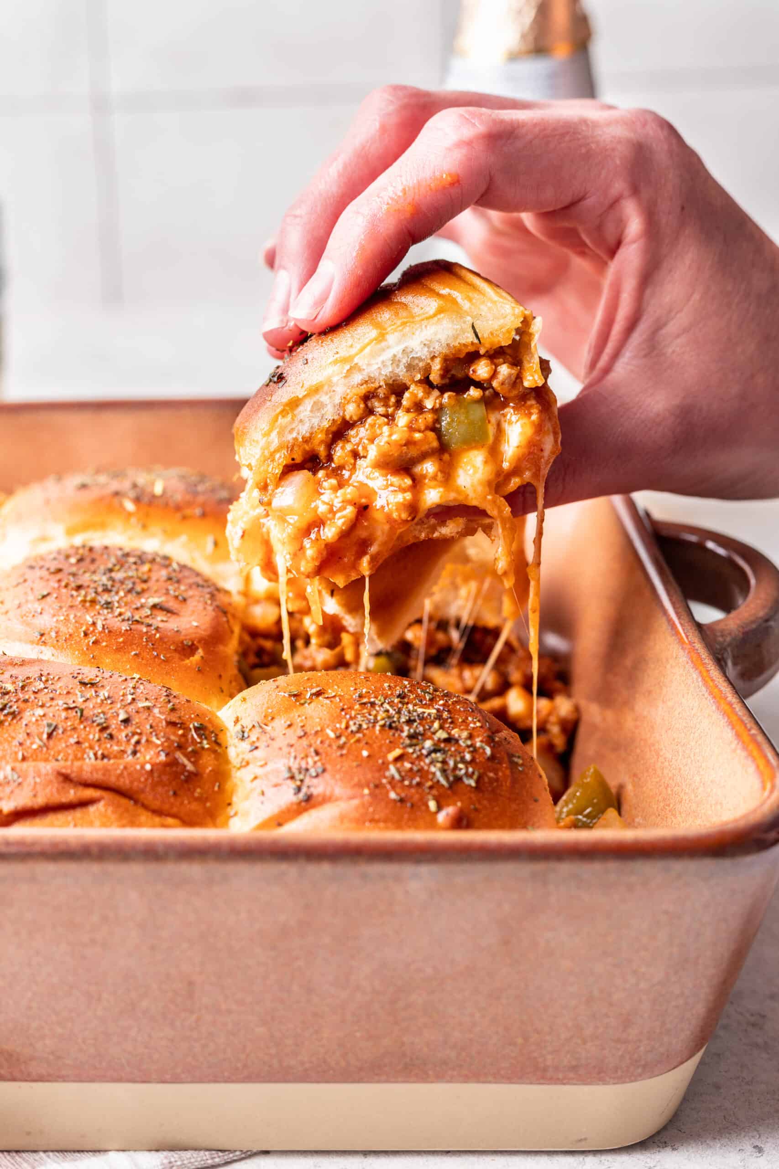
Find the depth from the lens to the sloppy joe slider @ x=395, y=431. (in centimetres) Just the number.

35.5

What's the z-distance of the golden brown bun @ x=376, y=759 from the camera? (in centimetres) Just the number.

33.6

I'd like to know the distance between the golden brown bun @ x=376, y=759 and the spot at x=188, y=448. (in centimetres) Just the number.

20.7

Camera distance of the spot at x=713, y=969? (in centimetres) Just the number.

30.6

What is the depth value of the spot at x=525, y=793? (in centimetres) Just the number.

34.1

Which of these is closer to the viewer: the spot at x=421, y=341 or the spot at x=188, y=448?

spot at x=421, y=341

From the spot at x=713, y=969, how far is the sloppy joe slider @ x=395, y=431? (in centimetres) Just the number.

11.9

